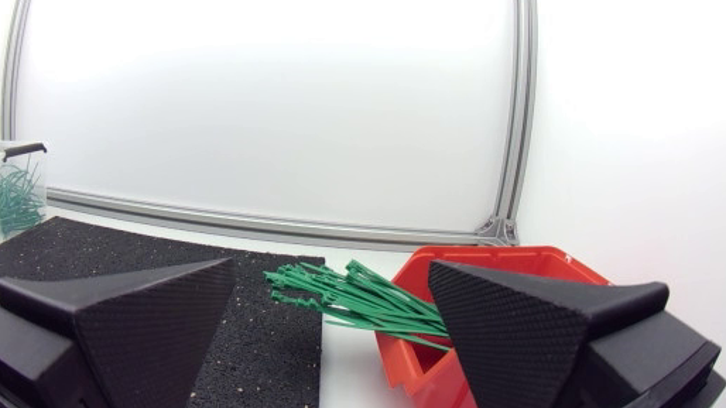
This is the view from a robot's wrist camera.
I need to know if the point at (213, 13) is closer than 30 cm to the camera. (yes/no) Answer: no
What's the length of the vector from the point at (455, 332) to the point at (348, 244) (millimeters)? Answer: Looks like 531 mm.
